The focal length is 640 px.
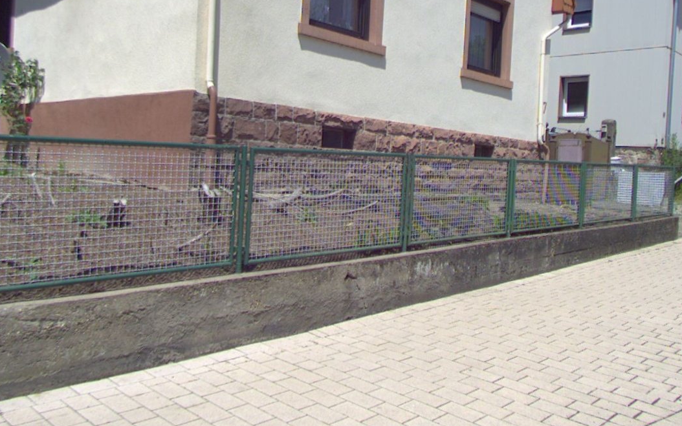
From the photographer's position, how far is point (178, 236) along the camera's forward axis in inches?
184

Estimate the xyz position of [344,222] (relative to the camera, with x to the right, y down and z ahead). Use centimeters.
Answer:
(3, 9, 651)

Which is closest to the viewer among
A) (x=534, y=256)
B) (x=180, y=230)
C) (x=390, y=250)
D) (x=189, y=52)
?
(x=180, y=230)

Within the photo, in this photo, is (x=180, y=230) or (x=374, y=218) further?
(x=374, y=218)

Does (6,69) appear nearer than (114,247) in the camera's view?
No

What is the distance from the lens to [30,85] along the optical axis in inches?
405

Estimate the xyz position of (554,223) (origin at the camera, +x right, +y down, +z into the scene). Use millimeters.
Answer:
(2749, 128, 8413)

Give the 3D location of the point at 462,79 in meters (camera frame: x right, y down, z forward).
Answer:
(2.13, -2.26, 11.28)

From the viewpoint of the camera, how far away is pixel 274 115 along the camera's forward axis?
8.14m

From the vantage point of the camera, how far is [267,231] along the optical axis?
558cm

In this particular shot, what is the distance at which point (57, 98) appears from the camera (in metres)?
9.81

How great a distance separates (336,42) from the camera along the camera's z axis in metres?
8.90

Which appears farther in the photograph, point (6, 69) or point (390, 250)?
point (6, 69)

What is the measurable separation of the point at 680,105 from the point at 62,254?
2026cm

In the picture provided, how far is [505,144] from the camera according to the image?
41.1 feet

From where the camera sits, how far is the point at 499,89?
40.0 feet

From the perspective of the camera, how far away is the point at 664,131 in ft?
62.7

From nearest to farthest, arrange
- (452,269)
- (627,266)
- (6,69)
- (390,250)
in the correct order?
(390,250) → (452,269) → (627,266) → (6,69)

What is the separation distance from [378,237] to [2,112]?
7.32 metres

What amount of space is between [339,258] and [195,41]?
10.9 feet

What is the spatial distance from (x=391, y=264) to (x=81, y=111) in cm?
570

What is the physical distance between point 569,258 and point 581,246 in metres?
0.34

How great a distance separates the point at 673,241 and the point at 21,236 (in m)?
10.6
